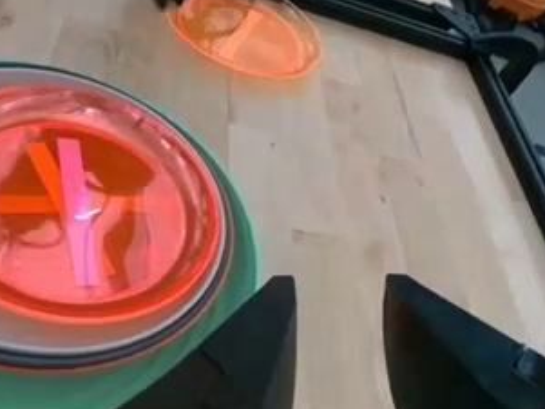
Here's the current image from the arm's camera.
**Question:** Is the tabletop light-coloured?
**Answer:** Yes, it's pale wood.

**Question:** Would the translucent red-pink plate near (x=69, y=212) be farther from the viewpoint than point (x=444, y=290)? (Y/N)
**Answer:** N

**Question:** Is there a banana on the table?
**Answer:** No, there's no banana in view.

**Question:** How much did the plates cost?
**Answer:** Can't tell from the photo.

